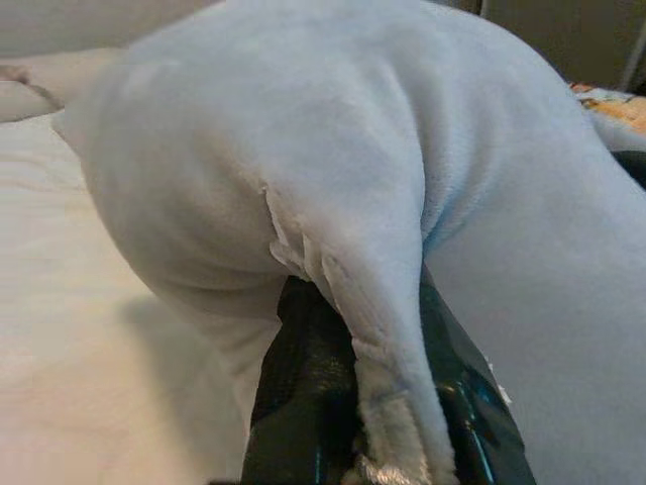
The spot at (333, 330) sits 0.063 metres from the camera.
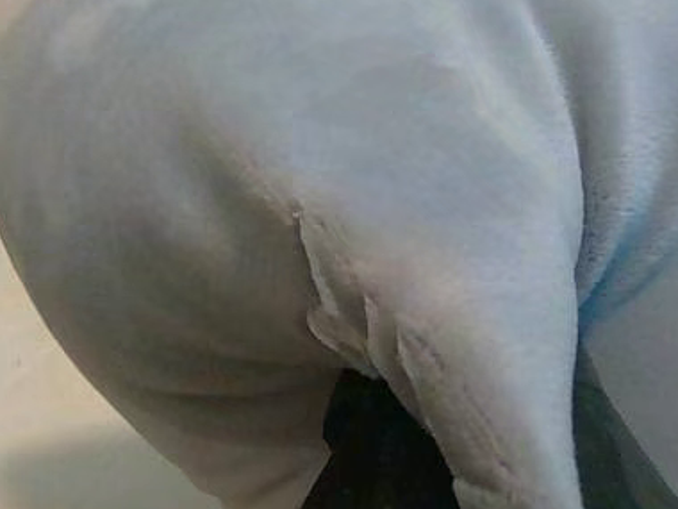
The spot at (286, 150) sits 0.075 metres from the camera.
